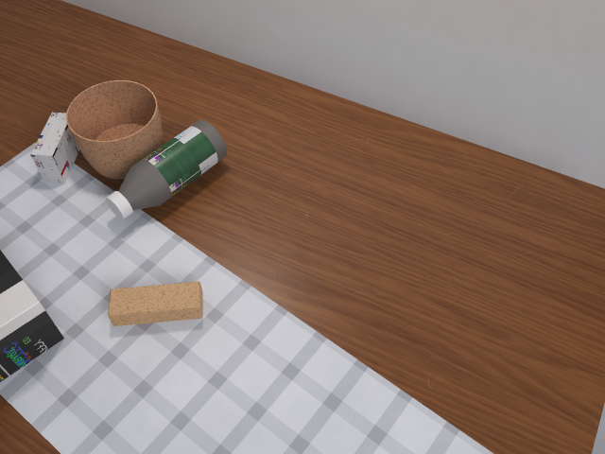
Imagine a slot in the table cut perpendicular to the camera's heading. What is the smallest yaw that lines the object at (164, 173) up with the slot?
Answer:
approximately 47°
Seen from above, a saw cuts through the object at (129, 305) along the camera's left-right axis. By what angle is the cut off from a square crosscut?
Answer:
approximately 85°
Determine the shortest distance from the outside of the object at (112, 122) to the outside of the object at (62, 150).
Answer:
approximately 0.9 cm
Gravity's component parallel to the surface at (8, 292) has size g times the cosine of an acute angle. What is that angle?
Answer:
approximately 90°
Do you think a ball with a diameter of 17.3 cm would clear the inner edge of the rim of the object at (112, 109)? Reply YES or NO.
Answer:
NO
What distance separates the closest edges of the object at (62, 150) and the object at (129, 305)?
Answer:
approximately 18.4 cm
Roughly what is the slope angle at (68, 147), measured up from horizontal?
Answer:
approximately 90°
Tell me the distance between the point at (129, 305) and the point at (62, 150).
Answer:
approximately 22.9 cm
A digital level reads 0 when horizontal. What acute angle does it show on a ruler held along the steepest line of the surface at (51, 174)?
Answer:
approximately 90°
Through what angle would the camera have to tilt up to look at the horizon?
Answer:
approximately 53°
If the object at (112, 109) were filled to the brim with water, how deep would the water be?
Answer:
approximately 6.3 cm
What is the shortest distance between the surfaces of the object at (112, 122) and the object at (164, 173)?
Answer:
approximately 0.6 cm
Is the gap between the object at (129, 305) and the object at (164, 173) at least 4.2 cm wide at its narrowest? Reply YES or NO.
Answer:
YES
